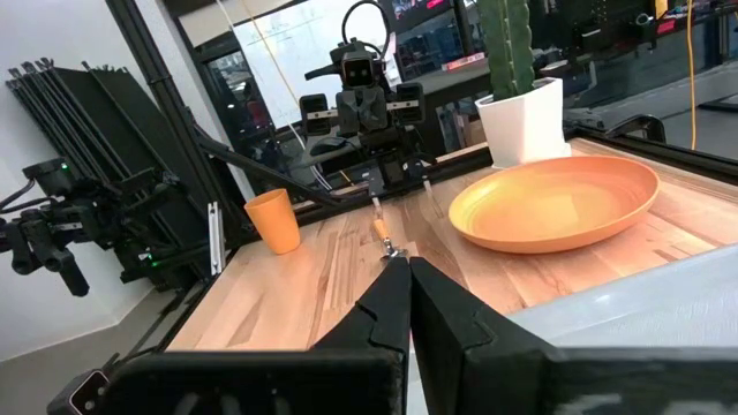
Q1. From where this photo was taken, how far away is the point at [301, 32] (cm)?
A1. ~309.2 centimeters

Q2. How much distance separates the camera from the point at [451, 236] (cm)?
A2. ~53.2 centimeters

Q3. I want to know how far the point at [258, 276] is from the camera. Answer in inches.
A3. ~24.8 inches

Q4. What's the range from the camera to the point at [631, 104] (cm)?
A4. ~340.9 centimeters

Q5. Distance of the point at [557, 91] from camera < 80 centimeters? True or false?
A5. true

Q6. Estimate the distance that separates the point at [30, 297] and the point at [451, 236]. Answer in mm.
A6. ~3369 millimeters

